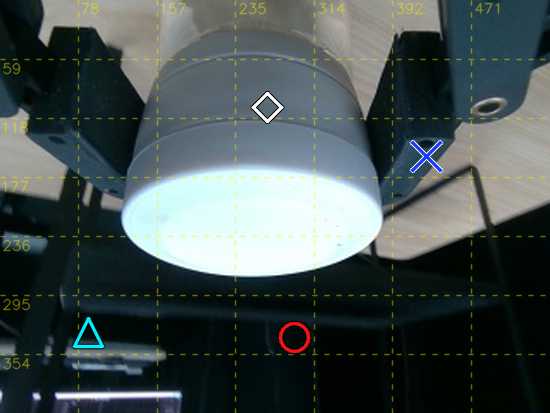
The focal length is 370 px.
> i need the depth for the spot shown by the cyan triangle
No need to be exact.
approx. 152 centimetres
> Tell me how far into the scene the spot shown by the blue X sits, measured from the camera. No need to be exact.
approx. 7 centimetres
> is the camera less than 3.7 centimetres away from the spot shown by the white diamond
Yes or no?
no
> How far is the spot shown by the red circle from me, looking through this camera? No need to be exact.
approx. 179 centimetres
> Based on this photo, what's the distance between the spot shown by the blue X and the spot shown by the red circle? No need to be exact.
approx. 183 centimetres
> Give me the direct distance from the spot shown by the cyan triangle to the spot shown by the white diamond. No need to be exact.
approx. 172 centimetres
